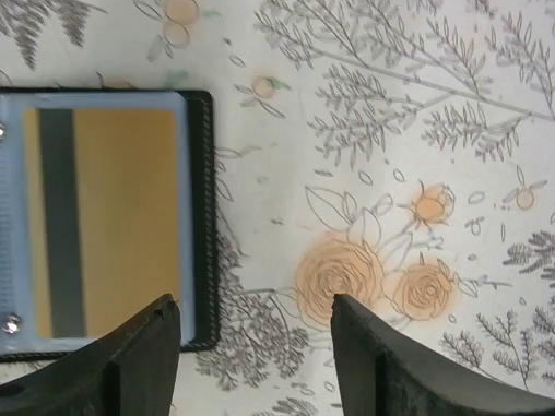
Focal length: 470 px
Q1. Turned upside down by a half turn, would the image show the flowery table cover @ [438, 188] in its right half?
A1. no

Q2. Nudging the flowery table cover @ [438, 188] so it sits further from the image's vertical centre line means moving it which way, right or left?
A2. right

